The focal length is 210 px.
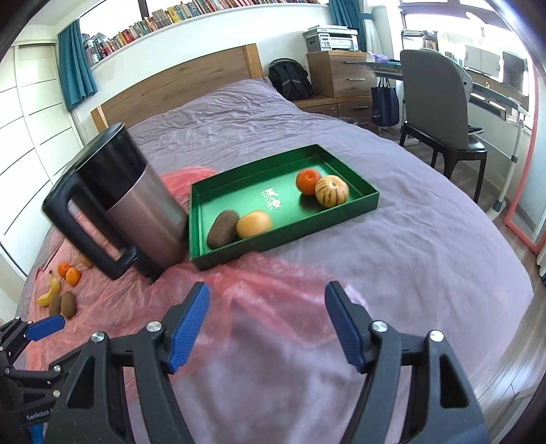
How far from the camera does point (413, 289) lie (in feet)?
0.612

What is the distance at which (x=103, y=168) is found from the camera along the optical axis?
0.612ft

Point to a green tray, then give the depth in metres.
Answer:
(201,219), 0.380 metres

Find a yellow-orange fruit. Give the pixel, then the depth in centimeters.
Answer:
[254, 224], 28.2 centimeters

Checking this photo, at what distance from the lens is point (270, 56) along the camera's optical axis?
137.1 centimetres

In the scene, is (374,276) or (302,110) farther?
(302,110)

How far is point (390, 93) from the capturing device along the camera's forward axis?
3.852ft

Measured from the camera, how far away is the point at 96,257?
0.187 metres

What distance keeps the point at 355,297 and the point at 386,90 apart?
1.703 m

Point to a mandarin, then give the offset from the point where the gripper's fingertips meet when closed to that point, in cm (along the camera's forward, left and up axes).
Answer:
(308,182), offset (21.1, -6.8, 11.4)

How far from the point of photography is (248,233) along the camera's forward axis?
0.282m

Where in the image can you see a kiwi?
(224, 229)

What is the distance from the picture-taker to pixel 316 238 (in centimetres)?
28.4

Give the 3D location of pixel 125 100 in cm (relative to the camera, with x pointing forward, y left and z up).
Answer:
(122.8, 120.4, 109.0)

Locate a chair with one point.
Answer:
[440,113]

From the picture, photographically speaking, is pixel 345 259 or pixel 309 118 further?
pixel 309 118

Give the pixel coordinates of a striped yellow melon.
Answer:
[331, 191]

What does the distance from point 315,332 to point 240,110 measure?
3.792 feet

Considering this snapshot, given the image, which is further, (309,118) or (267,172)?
(309,118)

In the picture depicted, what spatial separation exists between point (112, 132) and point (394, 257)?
38.6 centimetres

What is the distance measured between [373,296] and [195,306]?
0.614ft

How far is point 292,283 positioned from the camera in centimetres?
21.5

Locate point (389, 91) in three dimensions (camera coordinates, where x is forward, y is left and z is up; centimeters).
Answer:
(116.4, -95.4, 107.0)
